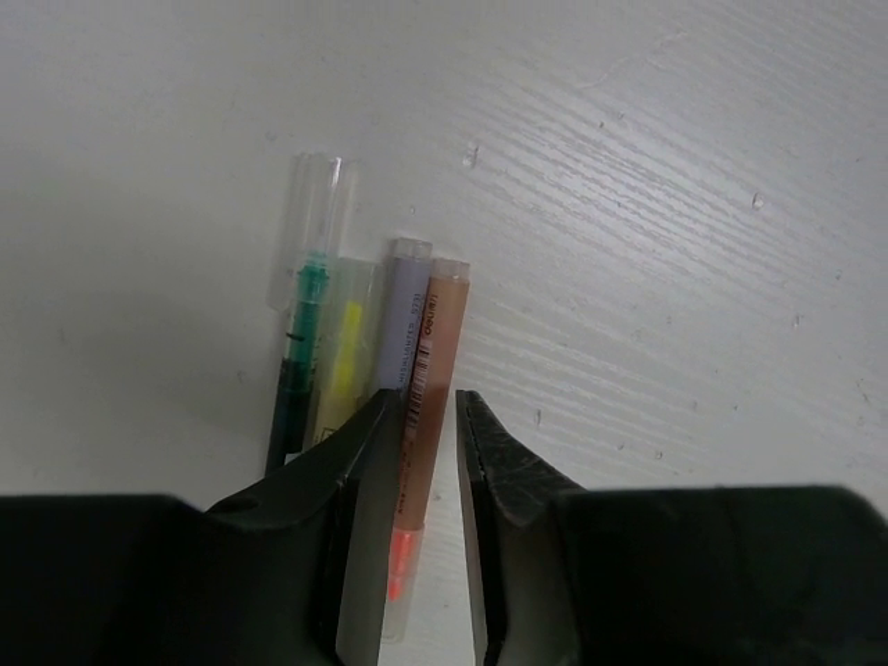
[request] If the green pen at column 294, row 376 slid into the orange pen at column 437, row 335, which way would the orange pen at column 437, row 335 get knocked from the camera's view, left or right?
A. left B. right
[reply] B
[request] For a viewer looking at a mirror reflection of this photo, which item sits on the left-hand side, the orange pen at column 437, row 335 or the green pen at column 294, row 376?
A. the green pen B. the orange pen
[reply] B
